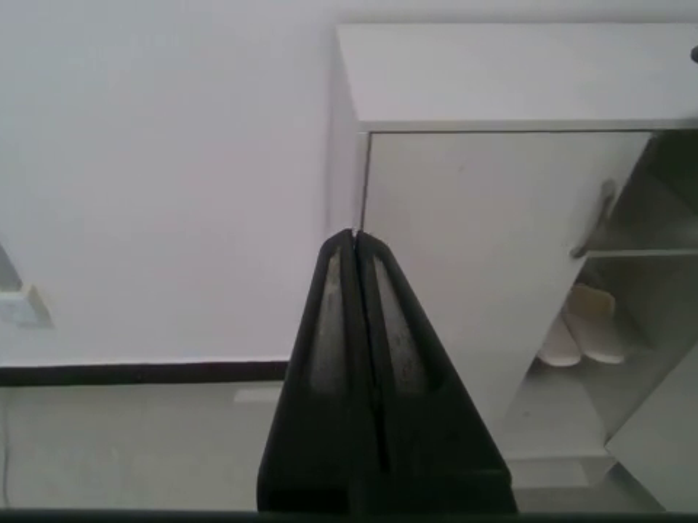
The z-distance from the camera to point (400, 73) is 47.5 cm.
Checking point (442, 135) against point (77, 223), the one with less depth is point (442, 135).
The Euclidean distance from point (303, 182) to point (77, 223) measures 38.8 cm.
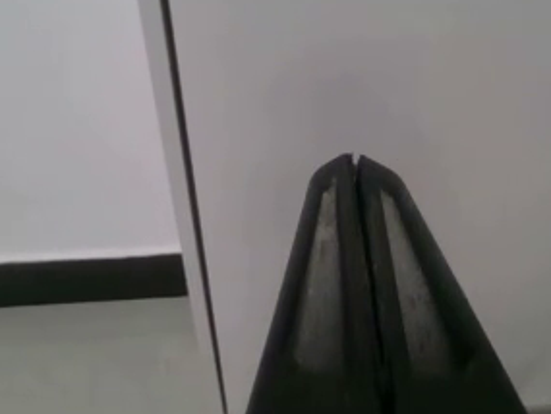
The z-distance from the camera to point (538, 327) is 44.9 cm.
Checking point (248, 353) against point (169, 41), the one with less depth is point (169, 41).
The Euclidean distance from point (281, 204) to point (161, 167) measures 36.8 cm.
